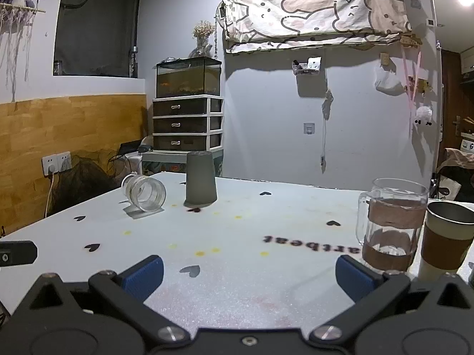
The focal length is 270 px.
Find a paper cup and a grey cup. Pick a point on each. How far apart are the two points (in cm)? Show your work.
Paper cup: pixel (451, 224), depth ≈ 24.7 cm
Grey cup: pixel (201, 181), depth ≈ 60.3 cm
Gap in the image plane ≈ 35.4 cm
Depth gap = 60.3 - 24.7 = 35.6 cm
Total distance = √(gap in the image plane² + depth gap²) = √(35.4² + 35.6²) = 50.2 cm
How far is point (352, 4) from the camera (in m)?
1.00
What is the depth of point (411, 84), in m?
1.02
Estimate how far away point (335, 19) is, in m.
1.04
